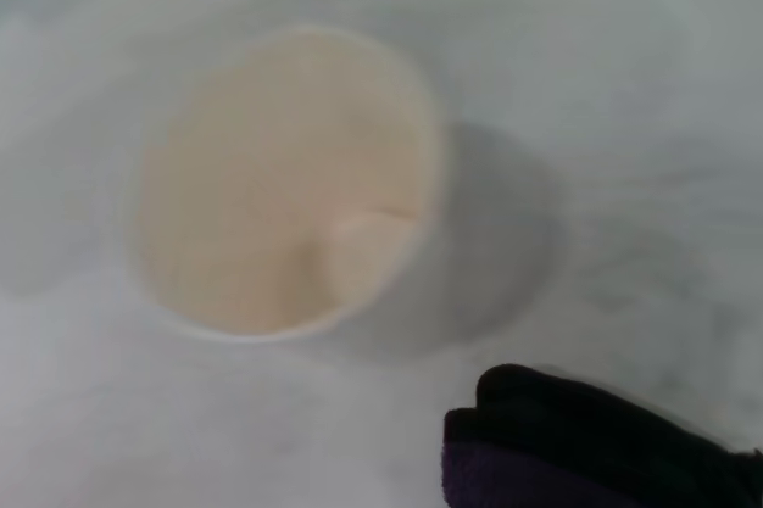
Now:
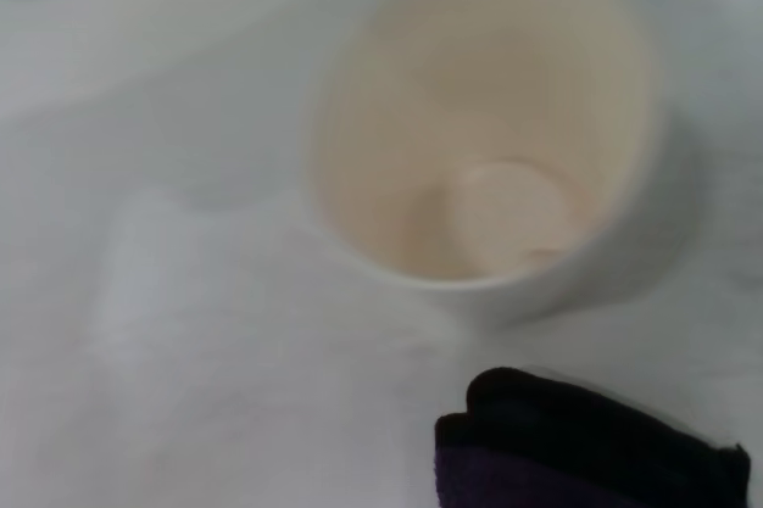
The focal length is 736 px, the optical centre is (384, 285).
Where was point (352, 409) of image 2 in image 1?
[289, 471]
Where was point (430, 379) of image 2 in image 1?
[362, 431]
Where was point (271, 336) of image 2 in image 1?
[206, 405]
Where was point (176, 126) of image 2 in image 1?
[105, 208]
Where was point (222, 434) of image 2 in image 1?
out of view
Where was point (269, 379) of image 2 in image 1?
[207, 448]
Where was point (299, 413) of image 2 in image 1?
[237, 480]
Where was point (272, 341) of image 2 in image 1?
[207, 410]
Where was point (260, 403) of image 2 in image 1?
[198, 474]
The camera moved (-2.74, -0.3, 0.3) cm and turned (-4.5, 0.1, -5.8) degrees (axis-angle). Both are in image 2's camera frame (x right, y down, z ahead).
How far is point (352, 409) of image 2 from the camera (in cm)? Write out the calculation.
Match in image 1: (289, 471)
Lens distortion: small
With the camera's turn undone = (289, 471) rotated by (4.5, -0.1, 5.8) degrees = (274, 400)
Shift in x = 274 - 352 = -78 px
Pixels from centre = 274 - 384 = -110 px
Depth = (focal length × move right - pixels from centre × move ahead) / shift = (736 × (-2.74) - (-110) × 0.3) / (-78) = (-2016.64 - (-33)) / (-78) = -1983.64 / (-78) = 25.4 cm
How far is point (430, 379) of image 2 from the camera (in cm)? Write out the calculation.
Match in image 1: (362, 431)
Lens distortion: small
With the camera's turn undone = (362, 431) rotated by (4.5, -0.1, 5.8) degrees = (349, 369)
Shift in x = 349 - 430 = -81 px
Pixels from centre = 349 - 384 = -35 px
Depth = (focal length × move right - pixels from centre × move ahead) / shift = (736 × (-2.74) - (-35) × 0.3) / (-81) = (-2016.64 - (-10.5)) / (-81) = -2006.14 / (-81) = 24.8 cm
